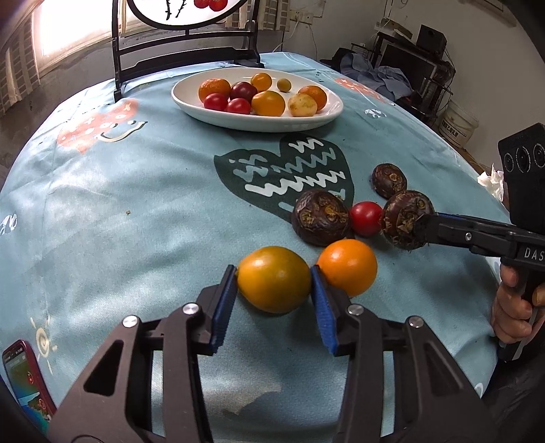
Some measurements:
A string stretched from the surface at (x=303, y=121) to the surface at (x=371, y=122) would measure 18.6 centimeters.
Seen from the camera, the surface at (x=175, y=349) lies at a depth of 5.3 centimeters.
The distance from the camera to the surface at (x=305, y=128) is 22.6 centimeters.
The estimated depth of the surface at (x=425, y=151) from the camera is 27.7 centimeters.
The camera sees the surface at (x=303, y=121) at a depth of 20.4 centimeters.
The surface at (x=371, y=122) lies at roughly 30.9 centimeters from the camera.
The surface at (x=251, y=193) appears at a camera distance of 17.5 centimeters.
